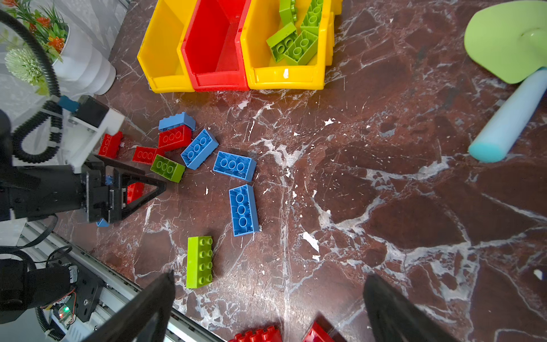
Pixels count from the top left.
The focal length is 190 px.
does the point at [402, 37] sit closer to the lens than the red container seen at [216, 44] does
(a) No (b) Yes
b
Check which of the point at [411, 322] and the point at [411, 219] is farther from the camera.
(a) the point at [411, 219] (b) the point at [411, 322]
a
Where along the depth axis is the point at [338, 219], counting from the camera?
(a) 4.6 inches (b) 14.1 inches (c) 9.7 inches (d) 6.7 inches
c
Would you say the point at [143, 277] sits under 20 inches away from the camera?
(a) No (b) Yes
b
